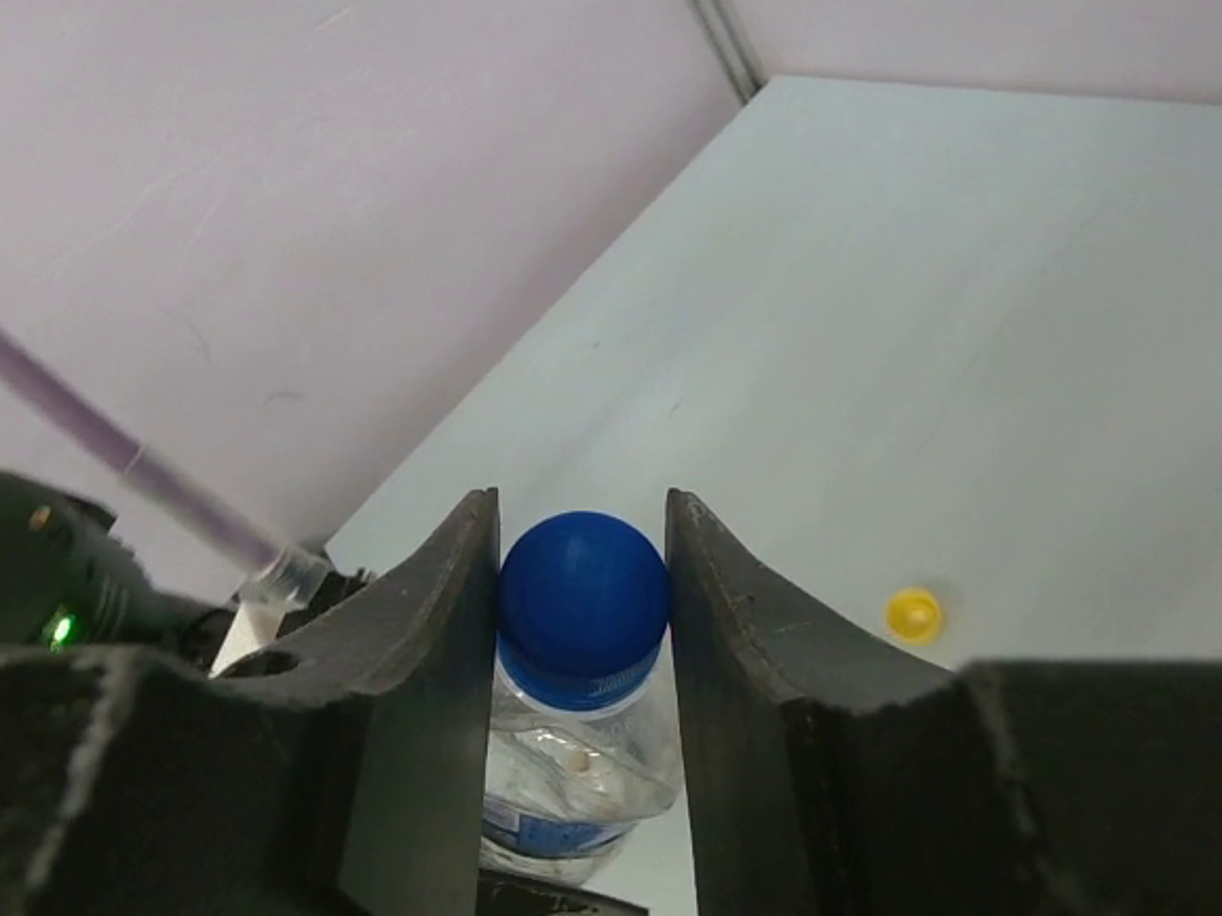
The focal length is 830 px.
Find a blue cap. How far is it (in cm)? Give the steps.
Location: (585, 604)
Edges: (583, 511), (583, 710)
Apparent span = 710 - 511 = 199 px
Physical span ≈ 3.2 cm
Distance = focal length × physical span / apparent span = 830 × 3.2 / 199 = 13.3 cm
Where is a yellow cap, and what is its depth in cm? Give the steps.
Location: (912, 611)
Edges: (887, 615), (942, 615)
Apparent span = 942 - 887 = 55 px
Physical span ≈ 2.9 cm
Distance = focal length × physical span / apparent span = 830 × 2.9 / 55 = 43.8 cm
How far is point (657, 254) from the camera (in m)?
0.830
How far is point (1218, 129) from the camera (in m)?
0.554
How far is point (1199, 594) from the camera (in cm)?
39.8
